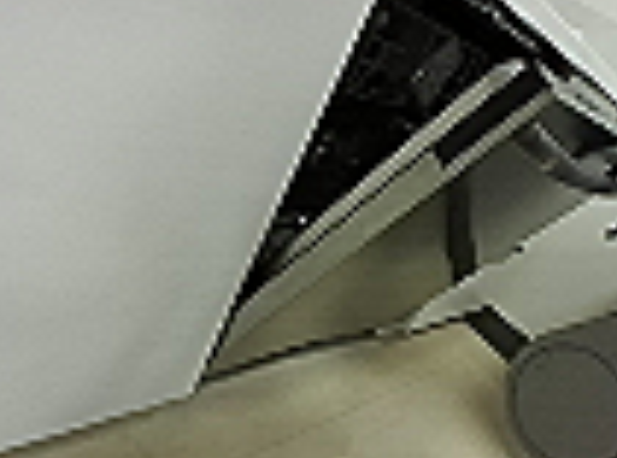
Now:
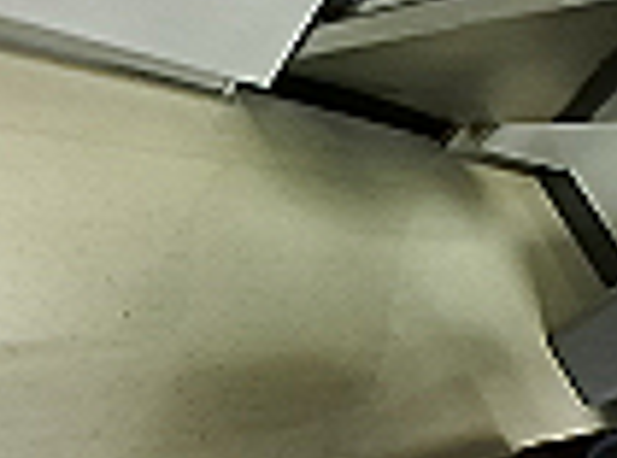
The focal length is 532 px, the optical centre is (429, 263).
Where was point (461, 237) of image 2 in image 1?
[409, 406]
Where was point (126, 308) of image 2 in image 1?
out of view
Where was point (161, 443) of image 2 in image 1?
out of view
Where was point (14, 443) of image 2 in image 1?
out of view
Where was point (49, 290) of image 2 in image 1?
out of view
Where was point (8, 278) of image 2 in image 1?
out of view
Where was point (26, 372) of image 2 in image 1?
out of view
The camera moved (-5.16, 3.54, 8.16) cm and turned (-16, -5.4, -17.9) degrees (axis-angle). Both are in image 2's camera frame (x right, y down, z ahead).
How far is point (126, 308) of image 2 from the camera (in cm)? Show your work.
Same point in image 1: out of view, so can't triangulate
Estimated depth ~ 70.0 cm
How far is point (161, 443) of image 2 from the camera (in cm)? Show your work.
Same point in image 1: out of view, so can't triangulate
Estimated depth ~ 64.7 cm
